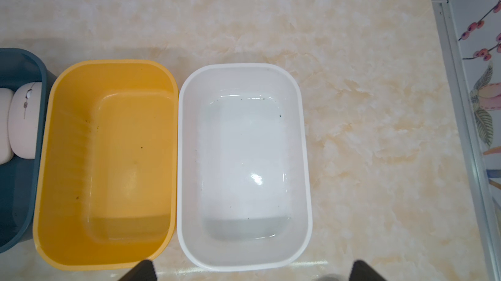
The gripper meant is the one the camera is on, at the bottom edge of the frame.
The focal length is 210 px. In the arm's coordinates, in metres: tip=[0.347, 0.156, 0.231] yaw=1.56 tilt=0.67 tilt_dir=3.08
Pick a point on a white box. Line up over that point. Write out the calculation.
White box: pixel (306, 173)
Going straight down, the gripper lands at: (249, 227)
Offset right in the picture ≈ 0.071 m
Offset up in the picture ≈ 0.068 m
Picture right, in the arm's axes = (cos(yaw), sin(yaw)) = (cos(1.56), sin(1.56)) = (0.011, 1.000)
Picture up, in the arm's axes = (-sin(yaw), cos(yaw)) = (-1.000, 0.011)
Move = offset right × picture right + offset up × picture up = 0.071 × (0.011, 1.000) + 0.068 × (-1.000, 0.011) = (-0.067, 0.072) m
Target = tip + move = (0.347, 0.156) + (-0.067, 0.072) = (0.280, 0.228) m
Distance to move = √((-0.067)² + 0.072²) = 0.098 m
Lined up to begin with (within 0.02 m)? 0.098 ≥ 0.02, so no
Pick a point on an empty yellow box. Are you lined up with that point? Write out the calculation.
Empty yellow box: pixel (45, 179)
Going straight down, the gripper lands at: (249, 227)
Offset right in the picture ≈ -0.246 m
Offset up in the picture ≈ 0.057 m
Picture right, in the arm's axes = (cos(yaw), sin(yaw)) = (cos(1.56), sin(1.56)) = (0.011, 1.000)
Picture up, in the arm's axes = (-sin(yaw), cos(yaw)) = (-1.000, 0.011)
Move = offset right × picture right + offset up × picture up = -0.246 × (0.011, 1.000) + 0.057 × (-1.000, 0.011) = (-0.060, -0.245) m
Target = tip + move = (0.347, 0.156) + (-0.060, -0.245) = (0.287, -0.089) m
Distance to move = √((-0.060)² + (-0.245)²) = 0.252 m
Lined up (within 0.02 m)? 0.252 ≥ 0.02, so no
